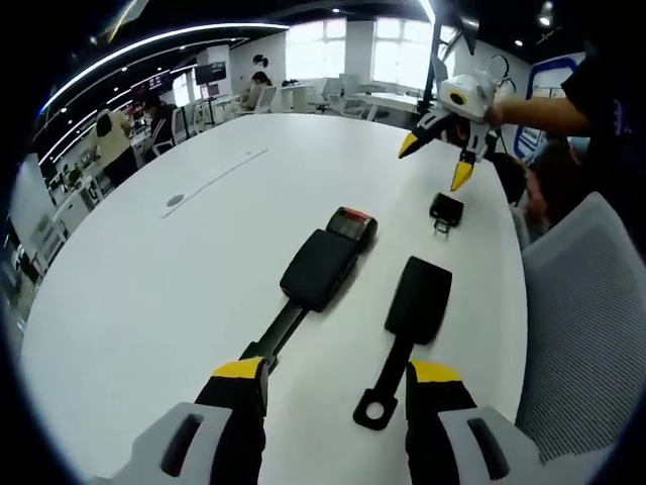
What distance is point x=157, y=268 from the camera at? It's roughly 22.9 cm from the lens.
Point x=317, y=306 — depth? 19.0 cm, roughly.
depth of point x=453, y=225 27.8 cm.
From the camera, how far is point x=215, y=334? The camera is 18.0 cm from point x=215, y=334.
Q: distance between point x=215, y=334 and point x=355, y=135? Approximately 59.3 cm.
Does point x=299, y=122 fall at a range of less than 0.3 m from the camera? no
